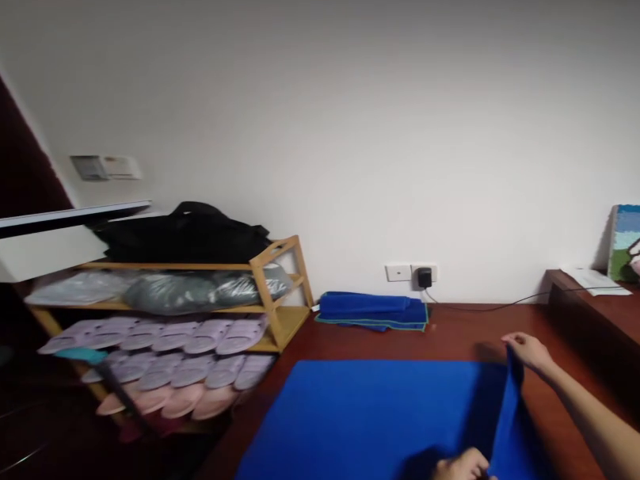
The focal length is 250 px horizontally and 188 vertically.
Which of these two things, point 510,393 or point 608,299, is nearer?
point 510,393

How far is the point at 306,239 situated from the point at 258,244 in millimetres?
245

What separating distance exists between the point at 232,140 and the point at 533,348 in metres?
1.343

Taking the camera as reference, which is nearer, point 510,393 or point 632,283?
point 510,393

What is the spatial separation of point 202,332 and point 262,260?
0.441m

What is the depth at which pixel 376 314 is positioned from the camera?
32.74 inches

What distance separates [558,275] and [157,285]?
1161 millimetres

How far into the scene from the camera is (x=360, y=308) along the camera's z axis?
86.9 cm

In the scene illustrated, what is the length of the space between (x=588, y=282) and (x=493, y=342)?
1.210ft

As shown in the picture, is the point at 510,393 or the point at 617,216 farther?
the point at 617,216

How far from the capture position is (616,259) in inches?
21.16

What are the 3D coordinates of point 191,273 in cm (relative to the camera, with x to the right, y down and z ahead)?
(-32.9, 11.8, 86.4)

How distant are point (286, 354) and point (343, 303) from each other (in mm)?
235

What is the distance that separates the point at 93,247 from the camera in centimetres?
93.4

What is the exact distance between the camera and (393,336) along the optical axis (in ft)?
2.451

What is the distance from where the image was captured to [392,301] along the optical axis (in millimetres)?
848

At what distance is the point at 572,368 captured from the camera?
1.562 feet

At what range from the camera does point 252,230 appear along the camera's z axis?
881mm

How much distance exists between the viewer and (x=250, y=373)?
3.104 ft

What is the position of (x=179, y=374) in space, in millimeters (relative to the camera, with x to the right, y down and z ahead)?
(-418, 570, 1052)

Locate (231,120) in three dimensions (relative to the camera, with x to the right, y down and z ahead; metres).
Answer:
(-0.343, -0.656, 1.179)
